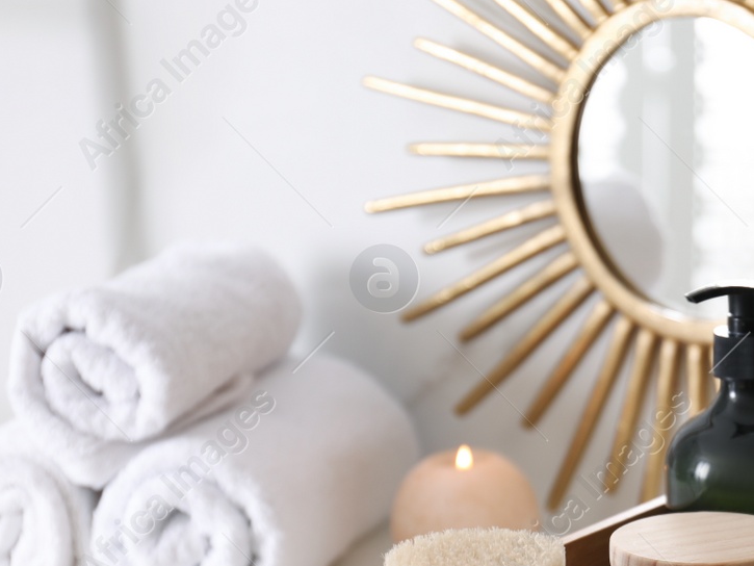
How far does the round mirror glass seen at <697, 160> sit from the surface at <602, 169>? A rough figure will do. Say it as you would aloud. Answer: Sixty-one millimetres.
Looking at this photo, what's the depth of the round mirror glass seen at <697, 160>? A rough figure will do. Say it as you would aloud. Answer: One thousand one hundred seventy-seven millimetres.
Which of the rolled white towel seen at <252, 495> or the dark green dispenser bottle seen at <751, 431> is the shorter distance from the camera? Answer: The dark green dispenser bottle.
